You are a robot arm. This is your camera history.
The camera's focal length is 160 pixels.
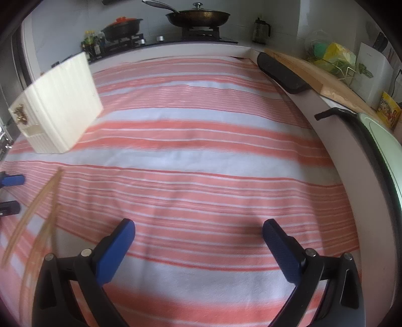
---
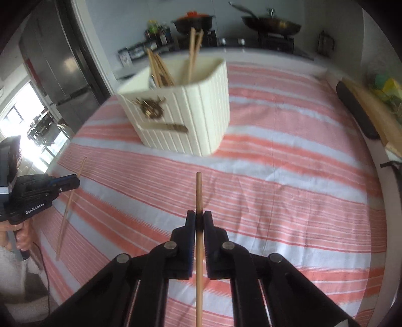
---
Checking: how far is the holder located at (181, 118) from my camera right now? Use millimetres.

190 mm

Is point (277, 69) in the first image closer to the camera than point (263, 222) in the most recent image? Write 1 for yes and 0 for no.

0

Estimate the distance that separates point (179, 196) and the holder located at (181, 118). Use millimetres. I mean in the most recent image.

109 mm

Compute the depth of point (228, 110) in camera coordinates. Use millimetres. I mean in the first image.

205 mm

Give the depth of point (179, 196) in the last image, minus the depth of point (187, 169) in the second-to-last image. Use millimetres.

76 mm

